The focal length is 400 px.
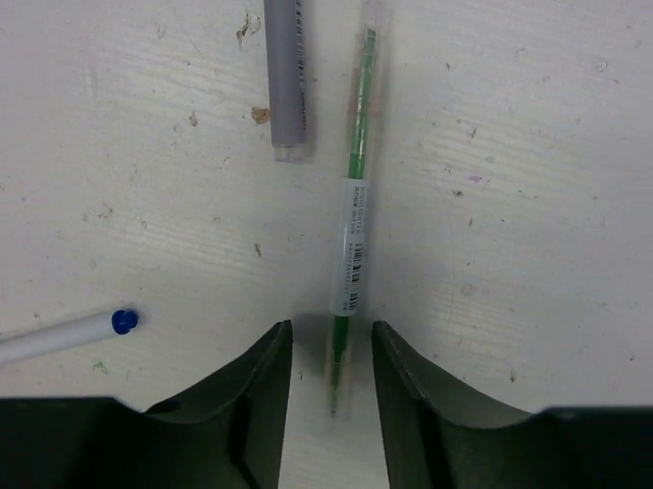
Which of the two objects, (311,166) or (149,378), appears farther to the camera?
(149,378)

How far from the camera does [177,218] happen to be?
14.6cm

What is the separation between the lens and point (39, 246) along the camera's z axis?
0.15m

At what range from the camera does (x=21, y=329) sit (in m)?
0.17

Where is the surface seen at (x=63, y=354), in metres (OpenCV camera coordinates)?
(-0.114, 0.044, 0.168)

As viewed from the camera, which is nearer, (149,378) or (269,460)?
(269,460)

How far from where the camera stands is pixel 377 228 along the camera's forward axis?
0.460ft

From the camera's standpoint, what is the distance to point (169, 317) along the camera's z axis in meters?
0.16

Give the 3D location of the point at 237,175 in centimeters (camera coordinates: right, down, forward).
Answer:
(-3.4, -2.6, 14.0)

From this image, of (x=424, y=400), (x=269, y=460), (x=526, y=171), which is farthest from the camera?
(x=526, y=171)

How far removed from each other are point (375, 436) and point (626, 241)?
0.386 ft

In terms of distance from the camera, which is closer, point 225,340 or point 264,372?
point 264,372

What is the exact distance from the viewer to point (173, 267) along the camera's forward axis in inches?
5.96

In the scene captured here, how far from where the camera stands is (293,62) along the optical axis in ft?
0.40

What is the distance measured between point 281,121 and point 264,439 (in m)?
0.09

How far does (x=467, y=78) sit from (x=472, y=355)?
0.10 metres

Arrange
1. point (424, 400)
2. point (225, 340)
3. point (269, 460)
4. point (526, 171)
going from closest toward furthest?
point (424, 400) → point (269, 460) → point (526, 171) → point (225, 340)

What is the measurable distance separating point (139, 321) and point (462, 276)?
0.413 feet

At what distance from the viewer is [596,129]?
0.12m

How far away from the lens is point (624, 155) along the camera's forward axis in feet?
0.41

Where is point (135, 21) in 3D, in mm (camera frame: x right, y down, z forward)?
(-65, -75, 129)

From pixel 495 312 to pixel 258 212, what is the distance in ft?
0.30

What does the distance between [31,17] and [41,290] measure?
0.10 meters
